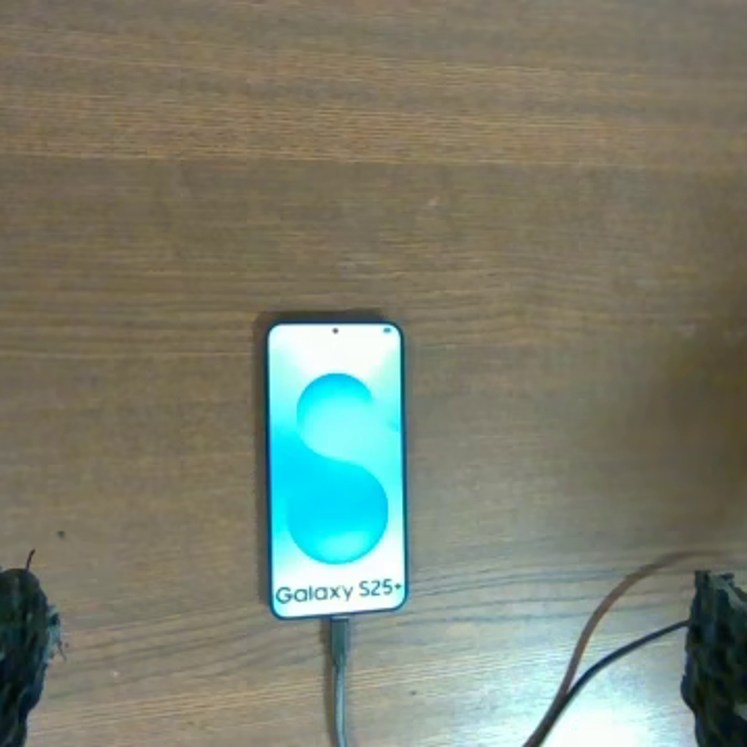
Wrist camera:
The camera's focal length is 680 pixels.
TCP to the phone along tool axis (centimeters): 24.4
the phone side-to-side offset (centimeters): 2.4 to the left
